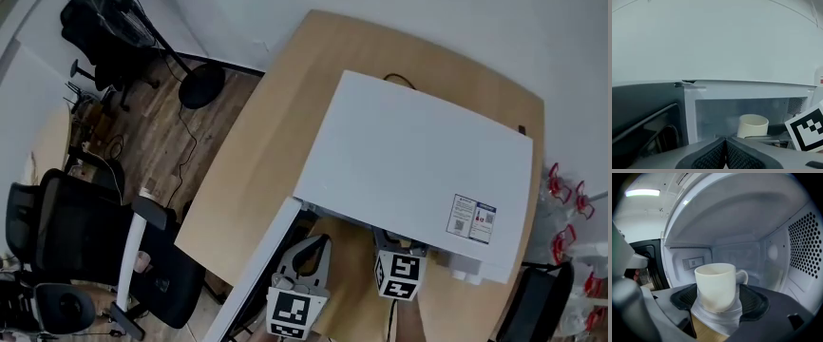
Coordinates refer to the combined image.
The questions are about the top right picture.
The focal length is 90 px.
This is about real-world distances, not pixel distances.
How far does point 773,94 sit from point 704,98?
0.414ft

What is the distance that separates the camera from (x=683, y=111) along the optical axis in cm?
11.3

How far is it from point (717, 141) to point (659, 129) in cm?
6.3

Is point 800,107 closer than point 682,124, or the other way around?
point 682,124

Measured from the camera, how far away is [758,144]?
0.07 meters

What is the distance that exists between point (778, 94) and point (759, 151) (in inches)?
5.12

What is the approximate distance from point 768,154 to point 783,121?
27.2cm

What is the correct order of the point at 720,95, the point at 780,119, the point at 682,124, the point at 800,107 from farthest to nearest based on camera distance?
the point at 780,119 > the point at 800,107 > the point at 720,95 > the point at 682,124

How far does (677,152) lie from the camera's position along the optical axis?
0.207 feet

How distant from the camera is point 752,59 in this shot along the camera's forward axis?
0.984 ft

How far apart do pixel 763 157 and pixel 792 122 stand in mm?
104

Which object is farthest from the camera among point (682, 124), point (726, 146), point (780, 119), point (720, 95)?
point (780, 119)

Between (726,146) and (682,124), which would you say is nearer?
(726,146)

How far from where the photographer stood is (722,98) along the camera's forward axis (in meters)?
0.14

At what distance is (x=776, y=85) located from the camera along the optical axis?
150 millimetres

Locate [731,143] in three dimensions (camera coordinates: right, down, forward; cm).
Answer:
(1.4, 6.1, 8.1)

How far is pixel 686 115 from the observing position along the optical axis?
0.13m

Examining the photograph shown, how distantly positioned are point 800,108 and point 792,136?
14.7 cm

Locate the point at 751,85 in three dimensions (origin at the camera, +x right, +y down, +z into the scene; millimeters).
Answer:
(56, 0, 143)

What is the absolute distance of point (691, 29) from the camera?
28.0 centimetres

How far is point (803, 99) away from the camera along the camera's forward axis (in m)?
0.18

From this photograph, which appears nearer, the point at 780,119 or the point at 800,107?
the point at 800,107

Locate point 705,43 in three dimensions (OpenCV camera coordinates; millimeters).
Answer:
(-40, -136, 286)
